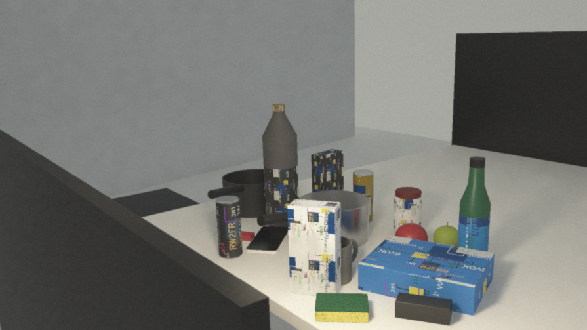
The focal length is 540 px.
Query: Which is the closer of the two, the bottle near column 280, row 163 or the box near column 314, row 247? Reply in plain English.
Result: Looking at the bottle near column 280, row 163 and the box near column 314, row 247, the camera sits closer to the box.
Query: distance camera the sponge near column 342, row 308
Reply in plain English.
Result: The picture puts the sponge near column 342, row 308 at a depth of 92.6 cm.
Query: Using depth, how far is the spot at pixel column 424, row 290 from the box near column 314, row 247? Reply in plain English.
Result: Going straight from the spot at pixel column 424, row 290 to the box near column 314, row 247 covers 21.2 cm.
